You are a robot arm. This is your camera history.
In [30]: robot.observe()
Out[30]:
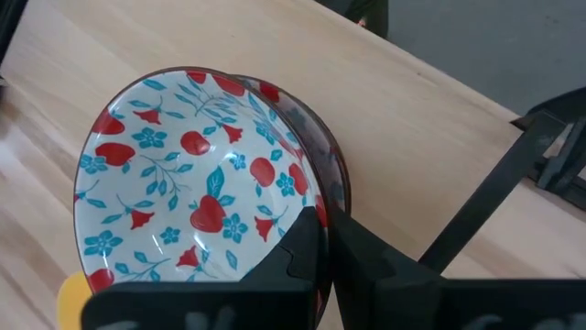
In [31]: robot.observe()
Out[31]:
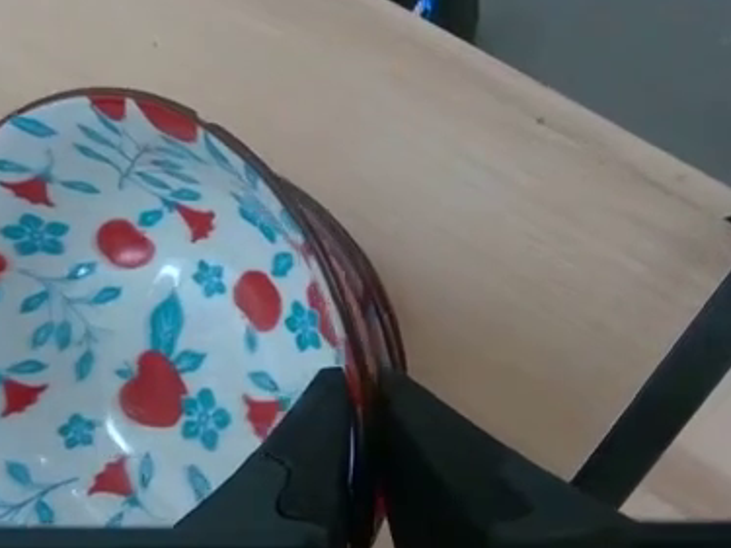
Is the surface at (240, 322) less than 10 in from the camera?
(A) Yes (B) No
A
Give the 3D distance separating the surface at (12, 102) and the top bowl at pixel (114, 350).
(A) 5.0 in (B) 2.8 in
A
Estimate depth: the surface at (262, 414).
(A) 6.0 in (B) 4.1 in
A
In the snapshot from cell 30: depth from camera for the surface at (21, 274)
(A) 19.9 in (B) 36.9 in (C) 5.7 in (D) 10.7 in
A
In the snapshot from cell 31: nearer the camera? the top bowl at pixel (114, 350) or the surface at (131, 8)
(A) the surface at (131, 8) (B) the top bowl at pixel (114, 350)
B
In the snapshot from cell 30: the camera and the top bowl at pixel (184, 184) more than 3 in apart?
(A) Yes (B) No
A
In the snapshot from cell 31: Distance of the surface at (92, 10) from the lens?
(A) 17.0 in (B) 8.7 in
B
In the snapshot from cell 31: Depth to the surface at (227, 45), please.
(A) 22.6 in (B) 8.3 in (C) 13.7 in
B
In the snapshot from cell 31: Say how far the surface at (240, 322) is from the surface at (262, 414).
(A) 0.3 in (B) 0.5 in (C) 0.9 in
C
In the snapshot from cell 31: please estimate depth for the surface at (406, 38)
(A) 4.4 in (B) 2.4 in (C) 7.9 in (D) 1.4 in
C
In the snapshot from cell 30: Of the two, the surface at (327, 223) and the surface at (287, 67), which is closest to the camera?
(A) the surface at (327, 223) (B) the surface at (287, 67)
A
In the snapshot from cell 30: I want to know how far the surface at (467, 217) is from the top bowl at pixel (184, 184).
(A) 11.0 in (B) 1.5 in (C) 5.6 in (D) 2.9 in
C
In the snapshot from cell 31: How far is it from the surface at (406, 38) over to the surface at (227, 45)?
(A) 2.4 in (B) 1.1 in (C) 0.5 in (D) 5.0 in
A
